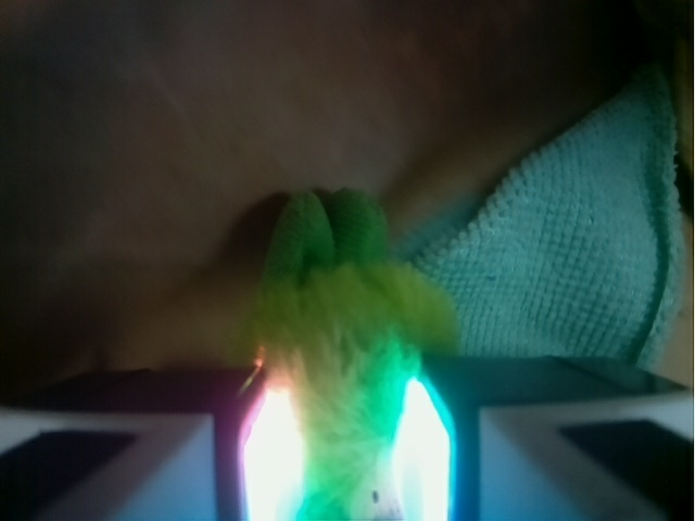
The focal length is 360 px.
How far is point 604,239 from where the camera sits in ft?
0.252

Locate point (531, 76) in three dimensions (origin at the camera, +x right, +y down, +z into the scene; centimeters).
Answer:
(5.0, -4.7, 8.5)

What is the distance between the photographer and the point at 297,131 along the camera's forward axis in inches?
3.34

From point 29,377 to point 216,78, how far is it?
0.297 feet

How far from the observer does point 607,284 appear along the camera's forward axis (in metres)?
0.076

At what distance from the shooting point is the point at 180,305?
8.6cm

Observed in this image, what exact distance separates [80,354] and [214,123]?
0.067 metres

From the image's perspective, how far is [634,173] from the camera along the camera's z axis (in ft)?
0.257

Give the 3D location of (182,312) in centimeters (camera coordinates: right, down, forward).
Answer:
(-3.6, 1.1, 8.6)

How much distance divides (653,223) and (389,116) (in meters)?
0.067

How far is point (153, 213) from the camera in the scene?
0.086 meters

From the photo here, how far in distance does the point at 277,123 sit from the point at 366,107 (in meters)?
0.022

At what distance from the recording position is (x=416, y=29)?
0.084m

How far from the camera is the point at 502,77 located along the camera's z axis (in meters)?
0.085

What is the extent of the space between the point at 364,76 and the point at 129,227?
0.068 metres

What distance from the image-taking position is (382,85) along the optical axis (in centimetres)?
8.4

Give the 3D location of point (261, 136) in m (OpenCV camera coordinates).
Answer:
(-0.016, -0.031, 0.085)
